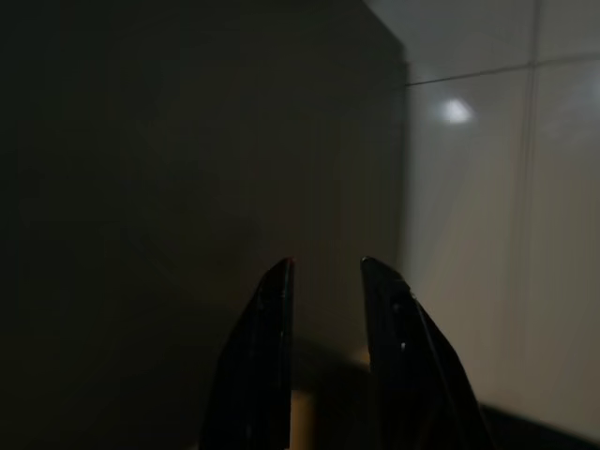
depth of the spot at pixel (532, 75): 0.578 meters.
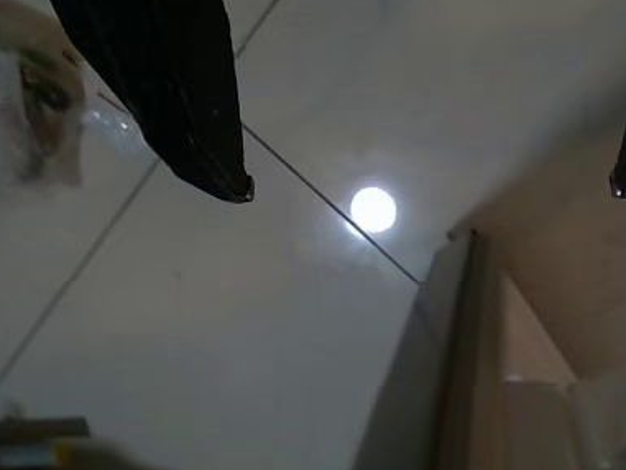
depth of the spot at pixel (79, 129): 0.726 meters.
